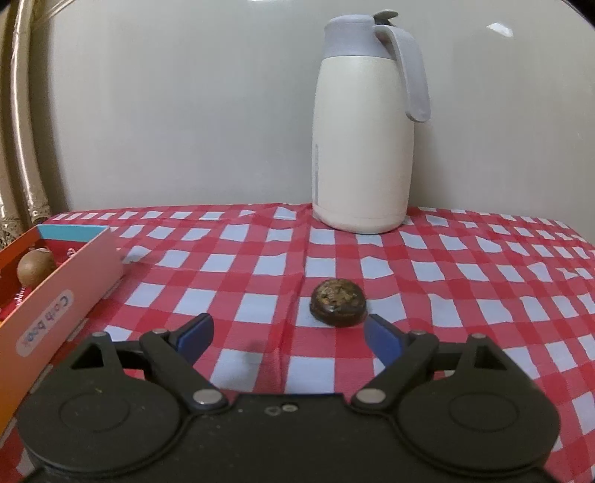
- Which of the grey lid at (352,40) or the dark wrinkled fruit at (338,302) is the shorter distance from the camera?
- The dark wrinkled fruit sits closer.
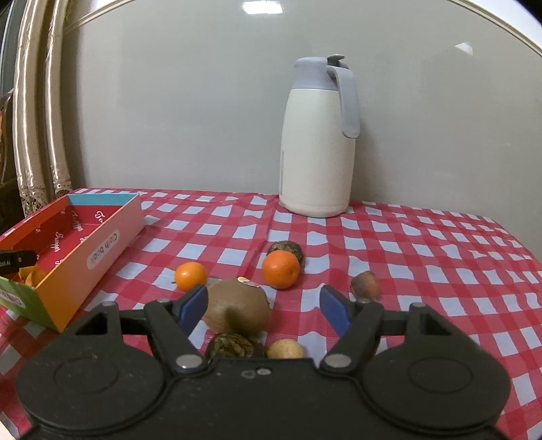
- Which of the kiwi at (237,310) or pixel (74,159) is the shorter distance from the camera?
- The kiwi at (237,310) sits closer.
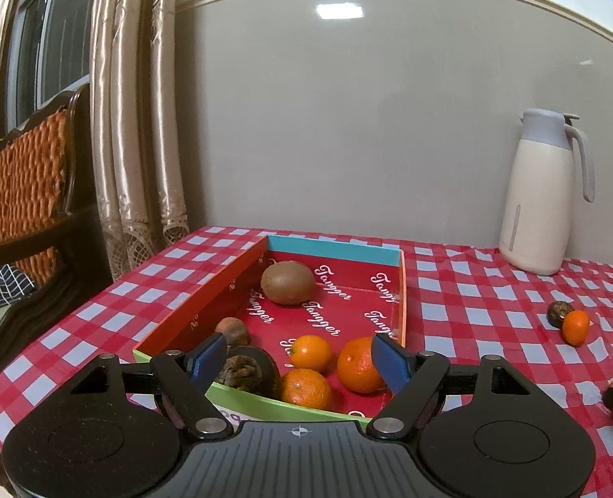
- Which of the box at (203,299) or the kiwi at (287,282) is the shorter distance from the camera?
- The box sits closer.
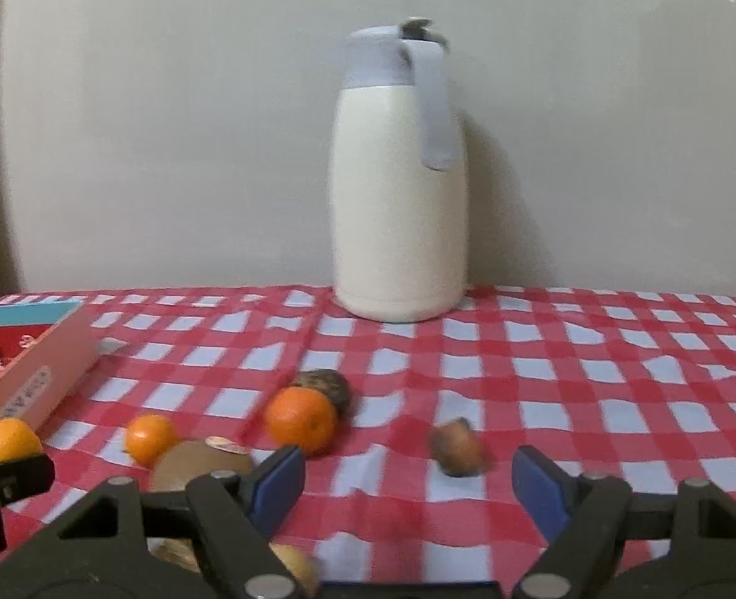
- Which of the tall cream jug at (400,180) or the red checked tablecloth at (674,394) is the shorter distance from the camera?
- The red checked tablecloth sits closer.
